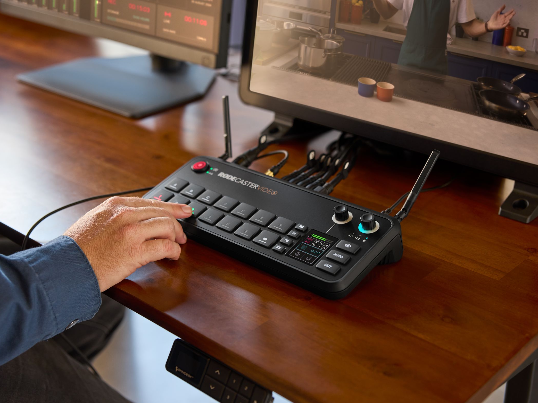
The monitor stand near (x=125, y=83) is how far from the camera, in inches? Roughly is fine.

About 46 inches from the camera.

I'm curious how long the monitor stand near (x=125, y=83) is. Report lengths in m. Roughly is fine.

Looks like 0.29 metres.

